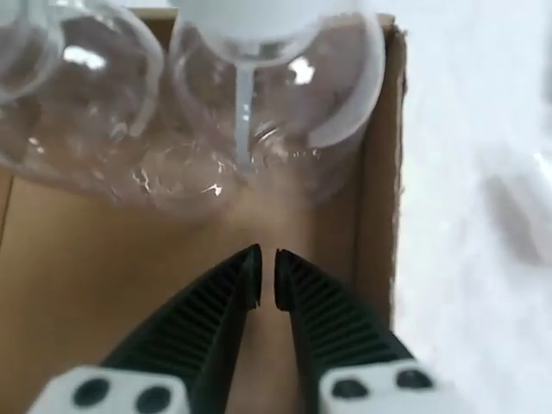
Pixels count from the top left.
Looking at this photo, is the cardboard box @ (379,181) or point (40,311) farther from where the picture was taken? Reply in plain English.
Of the pair the cardboard box @ (379,181) and point (40,311), the one farther out is point (40,311).
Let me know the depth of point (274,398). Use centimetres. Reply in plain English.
From where the picture was taken, point (274,398) is about 14.7cm away.
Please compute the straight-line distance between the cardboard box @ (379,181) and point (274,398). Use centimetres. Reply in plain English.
Between the cardboard box @ (379,181) and point (274,398), the distance is 9.0cm.
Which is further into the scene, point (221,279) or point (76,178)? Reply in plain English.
From the camera's viewpoint, the farther of point (221,279) and point (76,178) is point (76,178).
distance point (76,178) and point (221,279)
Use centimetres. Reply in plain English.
The direct distance between point (76,178) and point (221,279) works out to 9.3cm.
